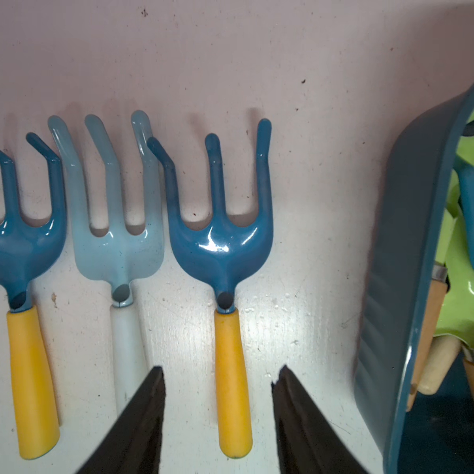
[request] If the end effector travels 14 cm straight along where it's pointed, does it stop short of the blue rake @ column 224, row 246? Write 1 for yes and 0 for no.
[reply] 0
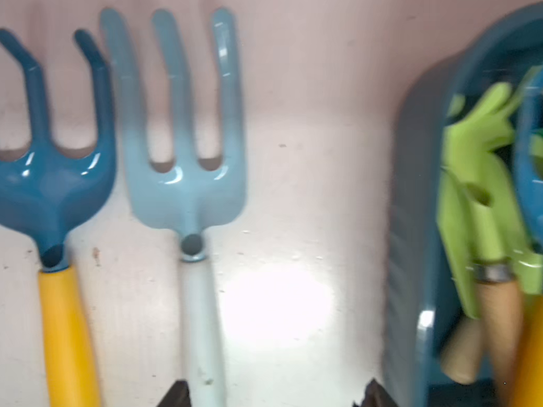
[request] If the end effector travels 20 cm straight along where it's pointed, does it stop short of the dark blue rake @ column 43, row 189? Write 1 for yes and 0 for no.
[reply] 0
